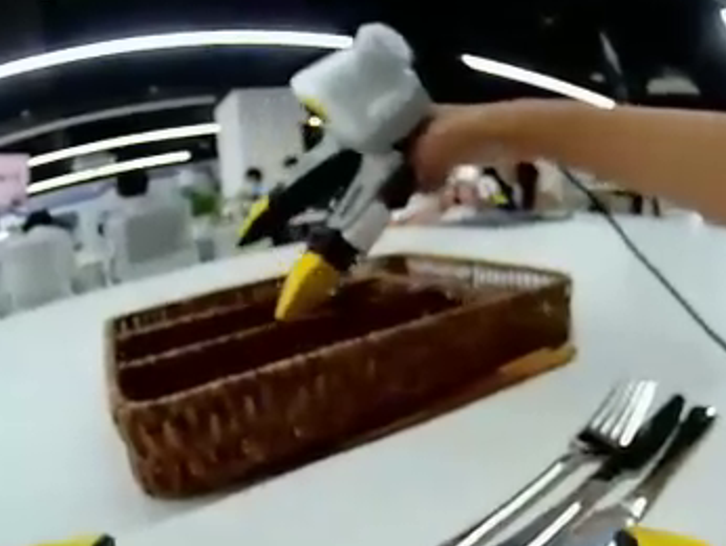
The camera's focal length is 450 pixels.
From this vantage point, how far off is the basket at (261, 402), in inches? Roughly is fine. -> It's 8 in away.
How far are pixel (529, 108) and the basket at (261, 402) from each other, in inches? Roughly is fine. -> Just about 10 in.
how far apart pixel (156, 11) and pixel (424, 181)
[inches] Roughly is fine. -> Somewhere around 141 in.
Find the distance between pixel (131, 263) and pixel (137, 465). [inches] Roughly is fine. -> Straight line: 93 in.
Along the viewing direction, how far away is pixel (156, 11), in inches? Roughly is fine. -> Estimated at 109 in.
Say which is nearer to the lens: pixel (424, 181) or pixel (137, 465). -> Pixel (137, 465) is in front.
